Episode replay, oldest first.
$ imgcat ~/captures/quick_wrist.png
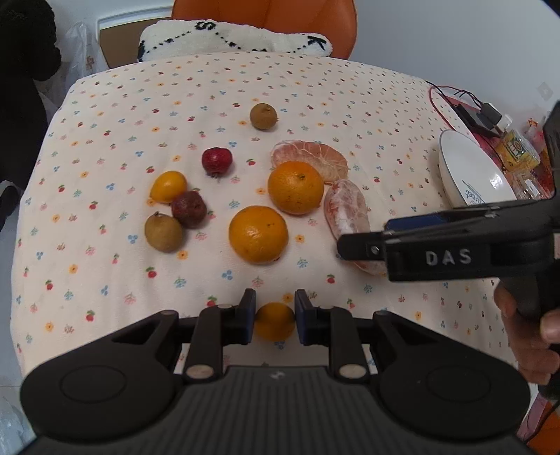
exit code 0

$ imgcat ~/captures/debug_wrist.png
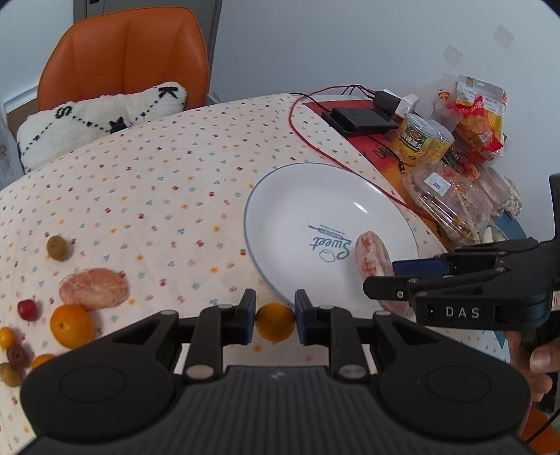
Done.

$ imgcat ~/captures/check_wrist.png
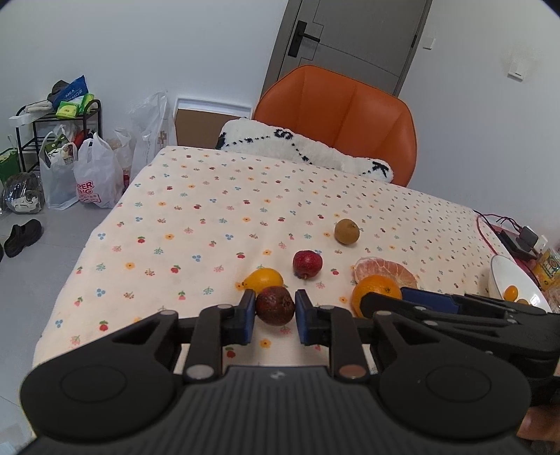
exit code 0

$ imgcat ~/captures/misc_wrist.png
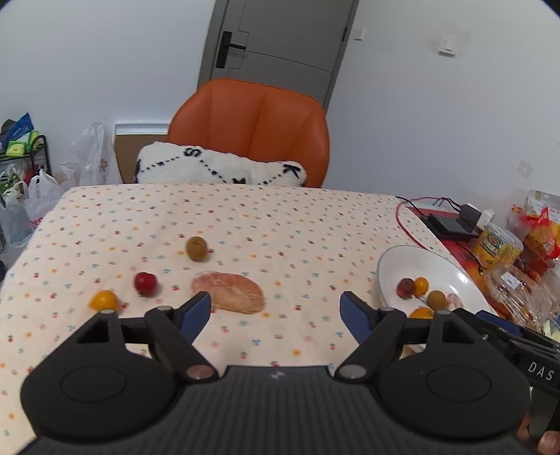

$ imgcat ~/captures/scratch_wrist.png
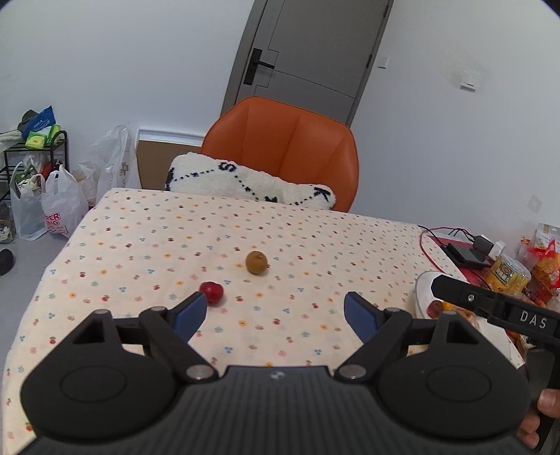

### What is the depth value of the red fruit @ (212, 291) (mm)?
242

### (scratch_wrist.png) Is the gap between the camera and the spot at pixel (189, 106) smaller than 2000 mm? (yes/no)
Yes.

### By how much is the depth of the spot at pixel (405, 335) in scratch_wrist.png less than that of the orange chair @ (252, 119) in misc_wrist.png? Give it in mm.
648

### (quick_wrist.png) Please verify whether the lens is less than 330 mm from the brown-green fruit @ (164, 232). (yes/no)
Yes.

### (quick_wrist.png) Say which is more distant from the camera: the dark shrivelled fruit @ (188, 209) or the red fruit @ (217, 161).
red fruit

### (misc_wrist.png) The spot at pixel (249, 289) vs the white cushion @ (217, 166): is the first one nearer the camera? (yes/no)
Yes.

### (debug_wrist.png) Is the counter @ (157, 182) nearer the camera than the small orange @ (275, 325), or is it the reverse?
small orange

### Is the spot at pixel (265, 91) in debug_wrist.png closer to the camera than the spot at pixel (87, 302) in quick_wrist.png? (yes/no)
No.

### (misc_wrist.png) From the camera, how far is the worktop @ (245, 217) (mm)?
381

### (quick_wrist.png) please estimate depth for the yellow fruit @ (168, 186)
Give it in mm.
173

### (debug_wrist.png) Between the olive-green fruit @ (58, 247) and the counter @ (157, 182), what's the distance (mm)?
148

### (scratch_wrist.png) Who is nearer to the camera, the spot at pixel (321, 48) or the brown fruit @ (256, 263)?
brown fruit @ (256, 263)

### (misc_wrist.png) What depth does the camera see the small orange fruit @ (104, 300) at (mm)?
192

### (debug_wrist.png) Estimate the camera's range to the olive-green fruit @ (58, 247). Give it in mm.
198

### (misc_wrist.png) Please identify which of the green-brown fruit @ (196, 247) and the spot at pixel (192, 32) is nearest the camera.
green-brown fruit @ (196, 247)

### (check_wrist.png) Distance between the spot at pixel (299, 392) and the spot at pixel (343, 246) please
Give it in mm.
229

